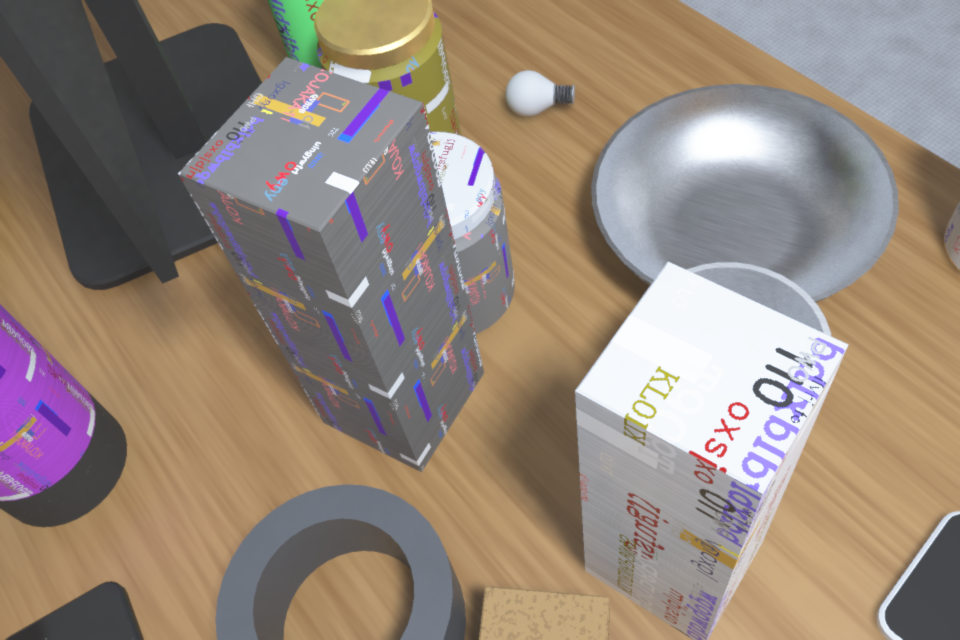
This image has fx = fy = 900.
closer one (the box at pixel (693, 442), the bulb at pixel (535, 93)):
box
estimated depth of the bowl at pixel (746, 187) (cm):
57.4
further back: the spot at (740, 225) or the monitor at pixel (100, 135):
spot at (740, 225)
